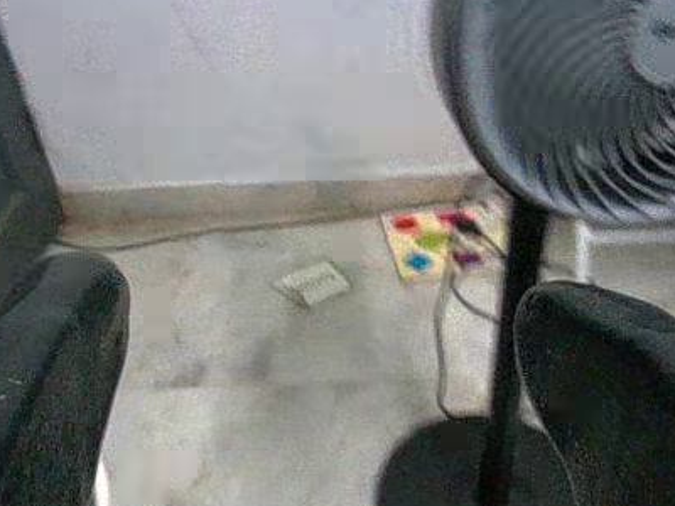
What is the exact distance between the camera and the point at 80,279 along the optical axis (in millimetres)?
85

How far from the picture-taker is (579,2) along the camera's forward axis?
406 mm

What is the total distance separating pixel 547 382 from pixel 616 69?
0.377 metres

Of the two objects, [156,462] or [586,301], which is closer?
[586,301]

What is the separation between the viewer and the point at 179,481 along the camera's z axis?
3.077 feet

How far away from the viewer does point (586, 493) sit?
87mm

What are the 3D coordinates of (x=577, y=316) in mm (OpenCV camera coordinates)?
(31, 8, 90)

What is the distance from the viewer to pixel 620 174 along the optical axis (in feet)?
1.515

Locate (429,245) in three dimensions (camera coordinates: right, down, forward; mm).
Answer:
(169, -13, 1301)

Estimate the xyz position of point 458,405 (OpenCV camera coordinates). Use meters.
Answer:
(0.176, 0.226, 1.028)

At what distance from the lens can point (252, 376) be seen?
42.46 inches

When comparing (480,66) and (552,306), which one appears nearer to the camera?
(552,306)

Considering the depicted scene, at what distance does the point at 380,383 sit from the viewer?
41.80 inches

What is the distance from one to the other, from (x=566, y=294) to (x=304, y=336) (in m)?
1.058

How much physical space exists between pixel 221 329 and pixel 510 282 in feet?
2.040

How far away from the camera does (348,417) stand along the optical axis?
1.015 metres

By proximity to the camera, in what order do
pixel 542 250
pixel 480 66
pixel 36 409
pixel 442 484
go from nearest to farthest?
pixel 36 409
pixel 480 66
pixel 542 250
pixel 442 484

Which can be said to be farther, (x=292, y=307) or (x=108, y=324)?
(x=292, y=307)

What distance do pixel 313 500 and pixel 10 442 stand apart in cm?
91.5

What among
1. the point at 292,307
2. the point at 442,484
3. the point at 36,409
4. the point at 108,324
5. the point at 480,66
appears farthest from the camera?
the point at 292,307

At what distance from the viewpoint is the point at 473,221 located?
134.0 cm

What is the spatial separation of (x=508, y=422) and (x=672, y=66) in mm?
463
